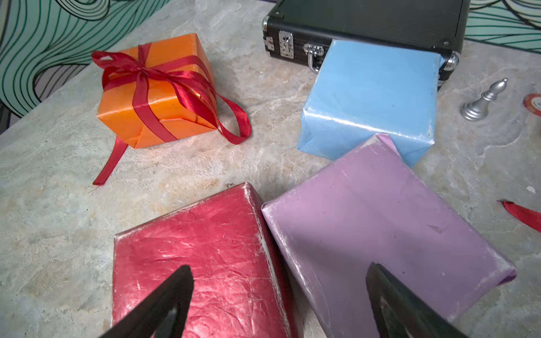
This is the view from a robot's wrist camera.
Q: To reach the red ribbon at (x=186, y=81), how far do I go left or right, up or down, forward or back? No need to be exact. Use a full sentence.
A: The hand-frame displacement from the fingertips to the red ribbon at (x=186, y=81) is 12 cm left, 7 cm up and 21 cm forward.
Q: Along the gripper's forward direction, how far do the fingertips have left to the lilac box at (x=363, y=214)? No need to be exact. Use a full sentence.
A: Ignoring sideways offset, the lilac box at (x=363, y=214) is ahead of the fingertips along the gripper's pointing direction by 6 cm.
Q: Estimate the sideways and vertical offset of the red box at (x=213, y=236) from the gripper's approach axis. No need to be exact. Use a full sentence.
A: The alignment correction needed for the red box at (x=213, y=236) in the gripper's own frame is 6 cm left and 4 cm down.
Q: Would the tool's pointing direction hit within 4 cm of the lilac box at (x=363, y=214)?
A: no
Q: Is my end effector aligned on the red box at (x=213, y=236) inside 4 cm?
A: no
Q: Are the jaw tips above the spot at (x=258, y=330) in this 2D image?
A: Yes.
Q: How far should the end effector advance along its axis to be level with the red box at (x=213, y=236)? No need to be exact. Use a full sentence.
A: Along the tool axis, the red box at (x=213, y=236) sits beyond the tool tip by 6 cm.
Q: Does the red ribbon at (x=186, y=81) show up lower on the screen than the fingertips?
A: No.
